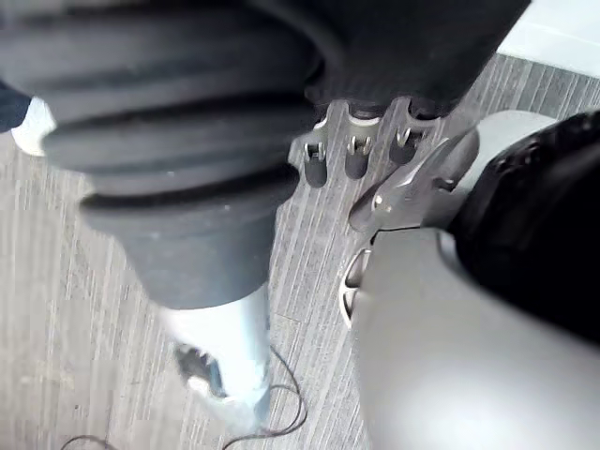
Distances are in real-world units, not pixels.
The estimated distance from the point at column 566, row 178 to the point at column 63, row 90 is 131 millimeters.
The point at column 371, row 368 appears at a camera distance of 102 millimeters.
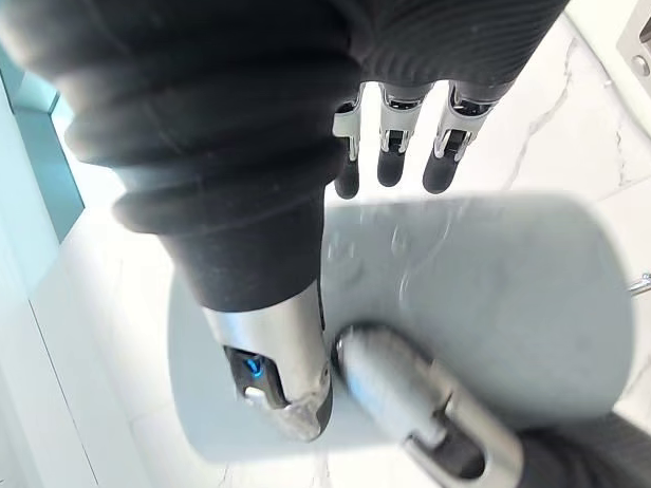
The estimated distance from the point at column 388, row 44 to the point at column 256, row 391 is 83 millimeters.
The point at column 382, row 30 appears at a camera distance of 66 millimeters.
